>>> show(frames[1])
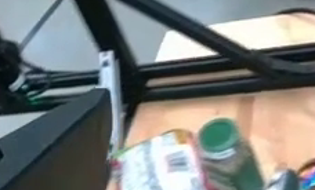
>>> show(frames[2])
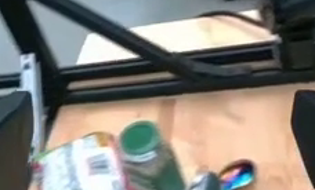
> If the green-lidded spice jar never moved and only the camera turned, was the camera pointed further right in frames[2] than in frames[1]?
yes
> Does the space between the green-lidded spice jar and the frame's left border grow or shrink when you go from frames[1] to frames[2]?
shrink
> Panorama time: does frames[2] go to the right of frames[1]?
yes
